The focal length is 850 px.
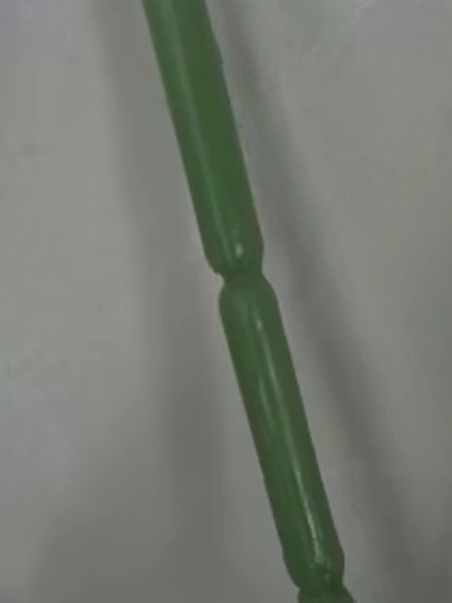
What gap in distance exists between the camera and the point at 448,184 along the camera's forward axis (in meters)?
0.084

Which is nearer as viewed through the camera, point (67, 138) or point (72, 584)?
point (67, 138)

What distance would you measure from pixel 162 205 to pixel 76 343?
0.77 inches

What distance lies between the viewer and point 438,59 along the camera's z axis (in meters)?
0.080

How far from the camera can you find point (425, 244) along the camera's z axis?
87 millimetres

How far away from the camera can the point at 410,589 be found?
10.2 cm

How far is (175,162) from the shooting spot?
8.8cm

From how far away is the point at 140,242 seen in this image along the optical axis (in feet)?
0.303

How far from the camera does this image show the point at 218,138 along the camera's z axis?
8.6 cm

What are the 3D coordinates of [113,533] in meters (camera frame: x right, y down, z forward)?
(-0.014, 0.029, 0.106)

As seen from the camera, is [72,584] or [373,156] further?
[72,584]

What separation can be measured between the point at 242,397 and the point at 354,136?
3.2cm

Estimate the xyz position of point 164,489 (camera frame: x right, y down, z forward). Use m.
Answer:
(-0.007, 0.023, 0.103)

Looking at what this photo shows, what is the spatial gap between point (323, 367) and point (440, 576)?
1.25 inches

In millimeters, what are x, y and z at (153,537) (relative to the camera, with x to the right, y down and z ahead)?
(-9, 30, 106)

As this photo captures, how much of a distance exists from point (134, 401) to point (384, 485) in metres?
0.031

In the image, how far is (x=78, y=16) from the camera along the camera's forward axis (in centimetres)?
8.5

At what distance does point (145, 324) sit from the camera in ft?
0.314
